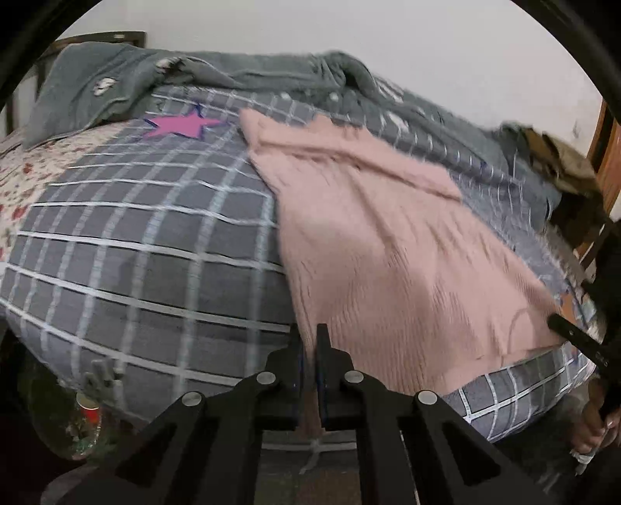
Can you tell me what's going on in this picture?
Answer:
A wrist-mounted or hand-held gripper camera looks at a pink ribbed garment spread over a bed with a grey and white checked cover.
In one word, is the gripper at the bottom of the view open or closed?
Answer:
Closed
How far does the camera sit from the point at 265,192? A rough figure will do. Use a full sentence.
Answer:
The point at 265,192 lies at roughly 20 cm from the camera.
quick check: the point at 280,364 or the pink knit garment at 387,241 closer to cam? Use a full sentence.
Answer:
Comparing how far the point at 280,364 and the pink knit garment at 387,241 are from the camera, the nearer is the point at 280,364.
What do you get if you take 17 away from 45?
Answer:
Taking 17 away from 45 leaves 28.
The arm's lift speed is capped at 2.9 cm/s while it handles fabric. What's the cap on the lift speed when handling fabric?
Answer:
2.9 cm/s
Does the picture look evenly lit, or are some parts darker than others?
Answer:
Darker towards the bottom
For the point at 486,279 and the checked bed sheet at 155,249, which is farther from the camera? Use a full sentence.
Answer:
In this photo, of the point at 486,279 and the checked bed sheet at 155,249, the more distant one is the point at 486,279.
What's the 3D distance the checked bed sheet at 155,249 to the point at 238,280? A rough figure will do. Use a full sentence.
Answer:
As the crow flies, the checked bed sheet at 155,249 to the point at 238,280 is 7 cm.
